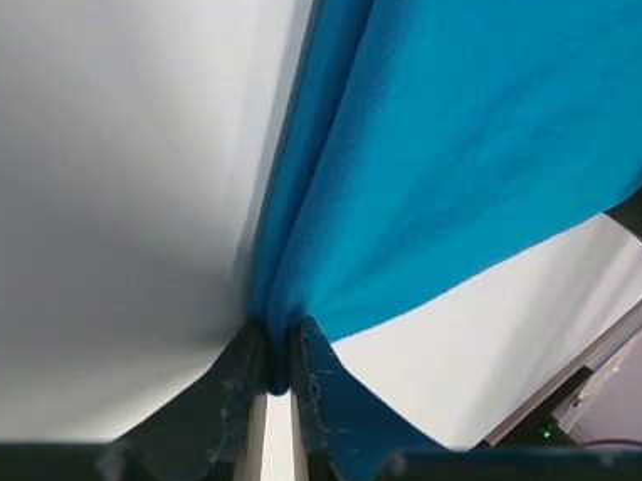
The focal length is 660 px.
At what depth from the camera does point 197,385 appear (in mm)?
98

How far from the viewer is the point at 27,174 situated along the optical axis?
0.267 ft

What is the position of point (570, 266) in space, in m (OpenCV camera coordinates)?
(0.127, 0.013, 0.340)

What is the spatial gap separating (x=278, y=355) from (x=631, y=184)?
0.200 m

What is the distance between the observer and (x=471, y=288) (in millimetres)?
241

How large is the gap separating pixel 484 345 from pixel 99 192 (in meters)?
0.248

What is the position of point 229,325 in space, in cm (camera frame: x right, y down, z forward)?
(-2.0, 1.8, 13.8)

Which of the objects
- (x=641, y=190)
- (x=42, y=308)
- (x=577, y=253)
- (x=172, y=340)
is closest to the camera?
(x=42, y=308)

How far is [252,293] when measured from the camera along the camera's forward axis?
0.136m

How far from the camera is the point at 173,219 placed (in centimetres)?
10.6

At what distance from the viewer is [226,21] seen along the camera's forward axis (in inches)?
3.59

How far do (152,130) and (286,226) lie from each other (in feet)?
0.132

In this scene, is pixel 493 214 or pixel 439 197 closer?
pixel 439 197

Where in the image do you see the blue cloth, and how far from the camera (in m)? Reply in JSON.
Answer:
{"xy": [441, 96], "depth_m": 0.131}

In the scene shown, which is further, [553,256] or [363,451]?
[553,256]

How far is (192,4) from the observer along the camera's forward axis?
0.281 ft

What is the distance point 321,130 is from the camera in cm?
11.6

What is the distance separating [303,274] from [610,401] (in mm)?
841
